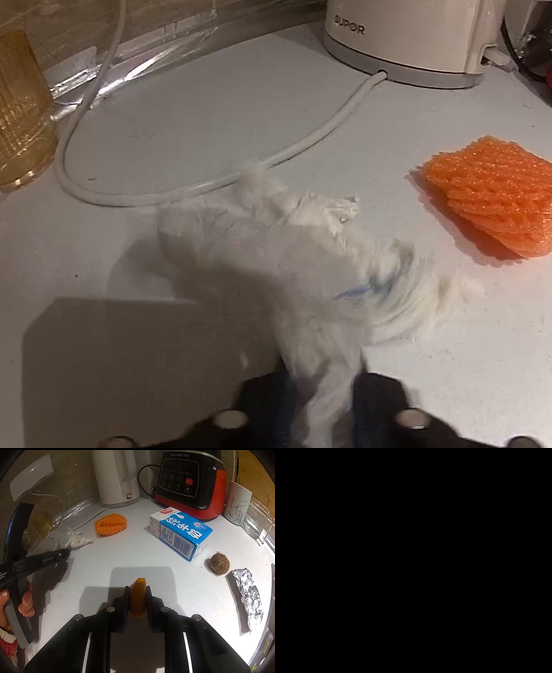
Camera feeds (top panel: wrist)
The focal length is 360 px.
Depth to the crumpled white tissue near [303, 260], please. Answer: Roughly 13cm
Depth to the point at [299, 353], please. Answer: Roughly 11cm
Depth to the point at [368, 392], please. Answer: Roughly 9cm
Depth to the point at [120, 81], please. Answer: Roughly 26cm
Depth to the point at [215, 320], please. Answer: Roughly 14cm
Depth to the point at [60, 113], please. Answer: Roughly 24cm
